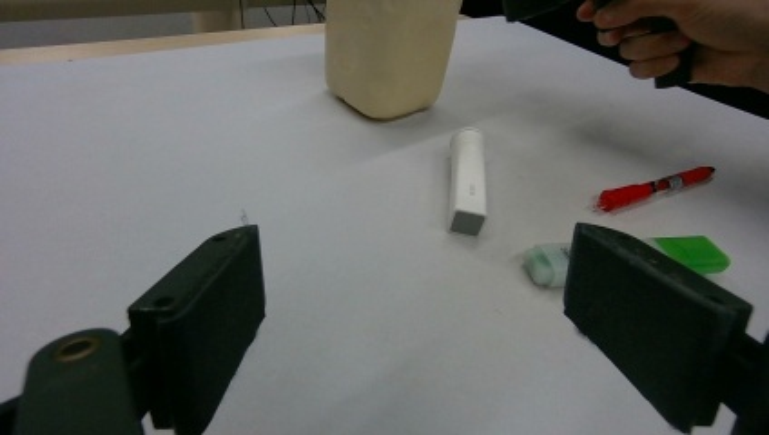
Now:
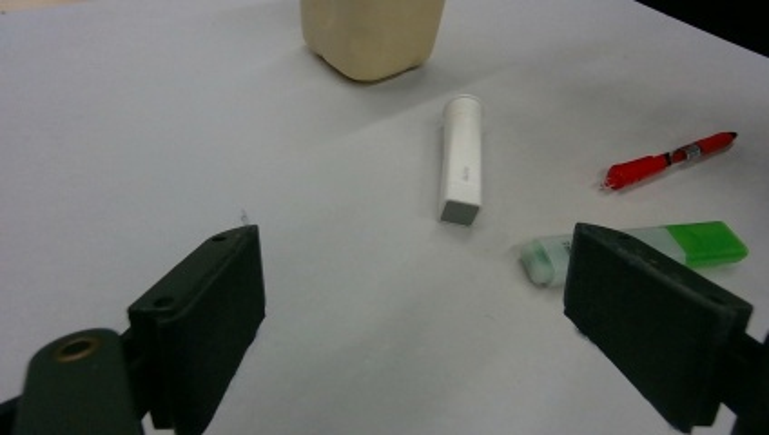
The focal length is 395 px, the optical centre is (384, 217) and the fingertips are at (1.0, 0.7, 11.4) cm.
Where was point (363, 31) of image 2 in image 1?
[381, 75]
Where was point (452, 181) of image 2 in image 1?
[460, 195]
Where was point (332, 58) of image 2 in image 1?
[352, 99]
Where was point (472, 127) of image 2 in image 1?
[476, 154]
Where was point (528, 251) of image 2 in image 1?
[530, 255]
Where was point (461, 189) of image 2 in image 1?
[468, 202]
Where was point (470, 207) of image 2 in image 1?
[477, 217]
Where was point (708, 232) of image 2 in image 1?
[692, 245]
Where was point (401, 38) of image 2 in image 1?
[413, 82]
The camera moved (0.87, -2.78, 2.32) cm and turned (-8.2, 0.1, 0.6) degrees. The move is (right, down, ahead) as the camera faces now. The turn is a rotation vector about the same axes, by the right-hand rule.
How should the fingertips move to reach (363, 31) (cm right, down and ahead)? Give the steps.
In image 1: (381, 75)
Lens distortion: small
With the camera's turn undone = (381, 75) rotated by (8.2, -0.1, -0.6) degrees = (378, 7)
Parallax in y = 7 − 31 = -24 px
Pixels from centre = 7 − 217 = -210 px
Depth = (focal length × move down − pixels from centre × move ahead) ÷ parallax = (395 × (-2.78) − (-210) × 2.32) ÷ (-24) = (-1098.1 − (-487.2)) ÷ (-24) = -610.9 ÷ (-24) = 25.5 cm
Right of the camera = (x − centre x) × depth ÷ focal length = (363 − 384) × 25.5 ÷ 395 = -1.4 cm
Down from the camera = (y − centre y) × depth ÷ focal length = (31 − 217) × 25.5 ÷ 395 = -12.0 cm
From the fingertips = (right, down, depth) − fingertips = (-1.4, -12.0, 25.5) − (1.0, 0.7, 11.4) = (-2.4, -12.7, 14.1) cm
Between the fingers? no
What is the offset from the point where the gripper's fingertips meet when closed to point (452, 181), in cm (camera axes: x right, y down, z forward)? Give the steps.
In image 1: (460, 195)
Lens distortion: small
With the camera's turn undone = (460, 195) rotated by (8.2, -0.1, -0.6) degrees = (460, 137)
Parallax in y = 137 − 181 = -44 px
Pixels from centre = 137 − 217 = -80 px
Depth = (focal length × move down − pixels from centre × move ahead) ÷ parallax = (395 × (-2.78) − (-80) × 2.32) ÷ (-44) = (-1098.1 − (-185.6)) ÷ (-44) = -912.5 ÷ (-44) = 20.7 cm
Right of the camera = (x − centre x) × depth ÷ focal length = (452 − 384) × 20.7 ÷ 395 = 3.6 cm
Down from the camera = (y − centre y) × depth ÷ focal length = (181 − 217) × 20.7 ÷ 395 = -1.9 cm
From the fingertips = (right, down, depth) − fingertips = (3.6, -1.9, 20.7) − (1.0, 0.7, 11.4) = (2.6, -2.6, 9.3) cm
Between the fingers? no
